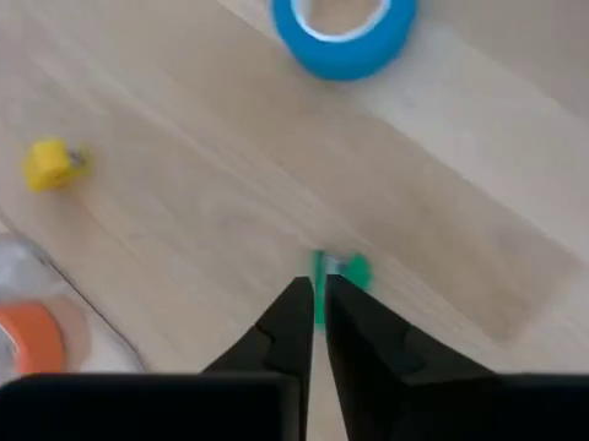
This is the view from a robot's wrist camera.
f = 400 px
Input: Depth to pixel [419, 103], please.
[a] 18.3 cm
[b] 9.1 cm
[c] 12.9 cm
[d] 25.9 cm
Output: [a]
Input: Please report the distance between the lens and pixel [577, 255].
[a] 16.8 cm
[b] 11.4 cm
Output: [a]
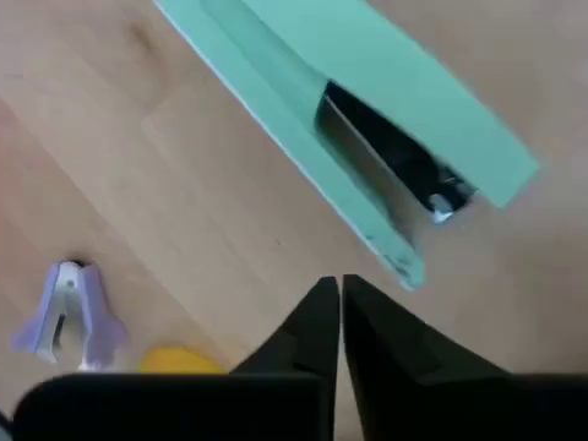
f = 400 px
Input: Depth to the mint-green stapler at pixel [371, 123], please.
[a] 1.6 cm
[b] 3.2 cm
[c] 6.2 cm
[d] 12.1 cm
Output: [d]
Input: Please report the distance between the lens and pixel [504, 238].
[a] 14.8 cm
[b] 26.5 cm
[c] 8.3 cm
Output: [a]
